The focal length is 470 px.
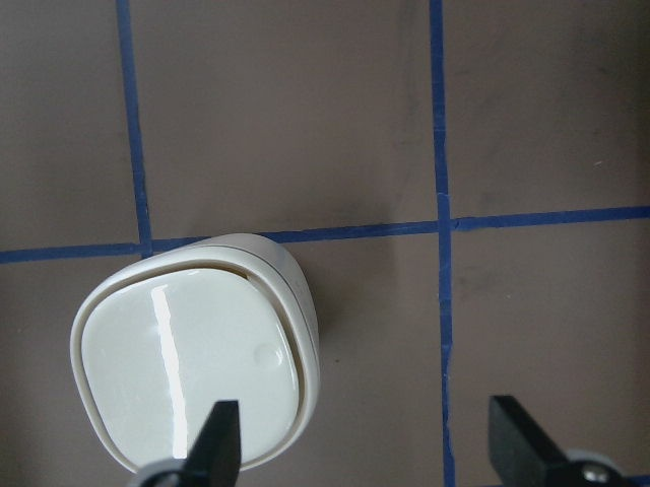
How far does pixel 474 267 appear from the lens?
38.9cm

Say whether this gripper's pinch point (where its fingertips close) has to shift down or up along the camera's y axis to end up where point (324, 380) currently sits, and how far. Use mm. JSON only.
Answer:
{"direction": "down", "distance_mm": 61}

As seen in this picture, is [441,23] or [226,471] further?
[441,23]

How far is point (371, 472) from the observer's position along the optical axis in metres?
0.414

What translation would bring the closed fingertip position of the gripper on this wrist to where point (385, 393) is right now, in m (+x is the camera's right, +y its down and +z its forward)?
(0.036, 0.072, 0.244)

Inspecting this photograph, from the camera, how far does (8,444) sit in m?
0.410

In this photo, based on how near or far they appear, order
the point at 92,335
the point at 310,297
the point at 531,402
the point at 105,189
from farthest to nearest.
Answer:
the point at 531,402, the point at 105,189, the point at 310,297, the point at 92,335

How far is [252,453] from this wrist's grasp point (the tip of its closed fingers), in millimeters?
130

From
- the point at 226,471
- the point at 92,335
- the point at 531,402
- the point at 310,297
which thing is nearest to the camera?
the point at 226,471

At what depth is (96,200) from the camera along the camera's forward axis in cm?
38.1

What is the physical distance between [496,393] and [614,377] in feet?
0.337

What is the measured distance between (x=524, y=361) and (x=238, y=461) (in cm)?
32.3

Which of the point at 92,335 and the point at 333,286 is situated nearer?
the point at 92,335

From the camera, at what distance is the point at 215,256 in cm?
25.0

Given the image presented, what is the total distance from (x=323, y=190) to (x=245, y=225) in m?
0.070

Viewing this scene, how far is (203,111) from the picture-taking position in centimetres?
37.3

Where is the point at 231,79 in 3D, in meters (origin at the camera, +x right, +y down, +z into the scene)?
(-0.079, -0.127, 0.369)

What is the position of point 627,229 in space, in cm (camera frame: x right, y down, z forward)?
(24.3, -0.9, 38.4)

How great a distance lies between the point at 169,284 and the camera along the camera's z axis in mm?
249

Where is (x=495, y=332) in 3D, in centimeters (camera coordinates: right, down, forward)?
(13.8, 7.8, 39.6)

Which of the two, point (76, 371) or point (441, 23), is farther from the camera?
point (441, 23)

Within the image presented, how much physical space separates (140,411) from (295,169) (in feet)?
0.681

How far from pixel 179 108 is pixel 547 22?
0.970 feet

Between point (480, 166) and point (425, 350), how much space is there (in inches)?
6.28

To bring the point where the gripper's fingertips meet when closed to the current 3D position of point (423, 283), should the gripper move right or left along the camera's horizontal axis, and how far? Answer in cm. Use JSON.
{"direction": "right", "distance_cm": 6.6}

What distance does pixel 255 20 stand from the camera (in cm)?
36.3

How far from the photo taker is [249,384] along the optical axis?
25.7 cm
